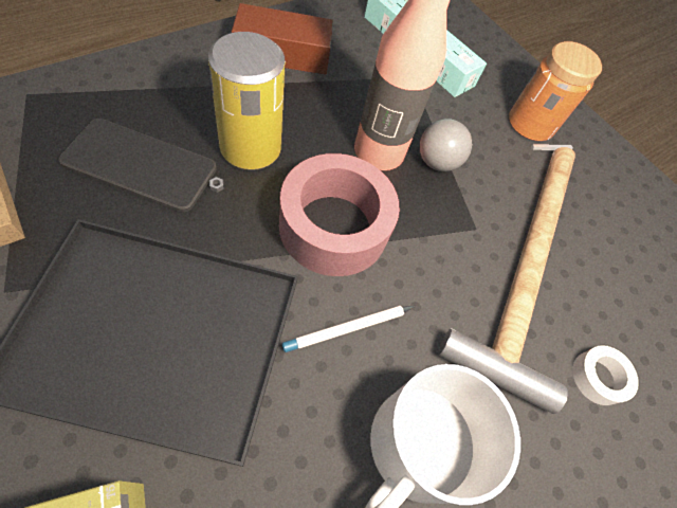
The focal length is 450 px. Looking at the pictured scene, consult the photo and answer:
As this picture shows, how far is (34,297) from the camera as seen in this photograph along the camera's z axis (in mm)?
374

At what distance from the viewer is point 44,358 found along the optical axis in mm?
361

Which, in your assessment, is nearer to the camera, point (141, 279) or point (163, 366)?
point (163, 366)

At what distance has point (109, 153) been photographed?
0.46 metres

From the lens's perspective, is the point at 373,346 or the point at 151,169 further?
the point at 151,169

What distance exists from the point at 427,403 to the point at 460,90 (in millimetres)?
400

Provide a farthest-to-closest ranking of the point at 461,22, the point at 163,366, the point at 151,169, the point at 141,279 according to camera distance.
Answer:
the point at 461,22 > the point at 151,169 > the point at 141,279 > the point at 163,366

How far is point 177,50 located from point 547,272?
0.51 m

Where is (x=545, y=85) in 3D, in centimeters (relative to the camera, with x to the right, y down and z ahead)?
(23.3, -19.0, 50.4)

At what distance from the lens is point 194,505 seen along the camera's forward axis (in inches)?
13.03

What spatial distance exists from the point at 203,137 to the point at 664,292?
53.0cm

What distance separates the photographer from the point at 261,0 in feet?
5.98

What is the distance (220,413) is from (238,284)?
0.374 feet

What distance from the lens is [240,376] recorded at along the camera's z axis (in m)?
0.38

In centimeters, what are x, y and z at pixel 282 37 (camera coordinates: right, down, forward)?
(-6.6, -25.6, 53.1)

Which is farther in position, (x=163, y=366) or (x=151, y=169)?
(x=151, y=169)

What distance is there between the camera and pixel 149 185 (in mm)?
446

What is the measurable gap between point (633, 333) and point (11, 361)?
567 millimetres

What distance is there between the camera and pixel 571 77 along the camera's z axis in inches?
19.02

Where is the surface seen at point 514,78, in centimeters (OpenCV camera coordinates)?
(24.4, -24.3, 62.2)

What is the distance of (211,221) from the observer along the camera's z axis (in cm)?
44.6

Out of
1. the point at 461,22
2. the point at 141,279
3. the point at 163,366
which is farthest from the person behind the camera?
the point at 461,22

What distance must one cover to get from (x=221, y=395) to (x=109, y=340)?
105 mm
